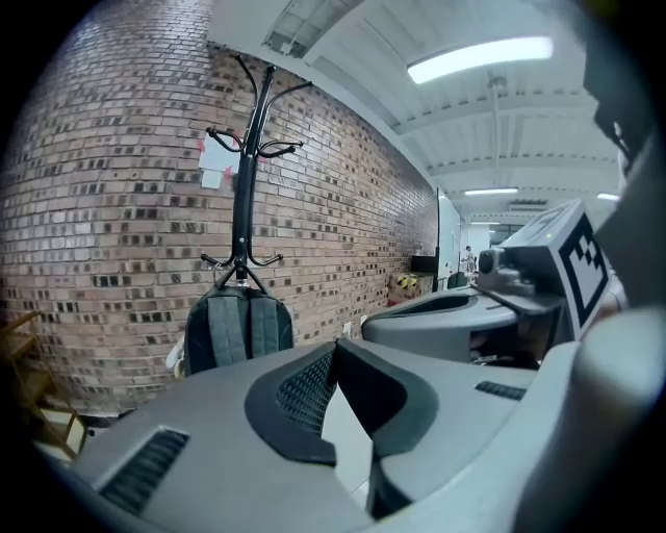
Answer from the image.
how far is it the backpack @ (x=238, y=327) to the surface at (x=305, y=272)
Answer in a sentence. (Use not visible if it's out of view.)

That's roughly 0.720 m.

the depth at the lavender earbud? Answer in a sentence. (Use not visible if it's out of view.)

not visible

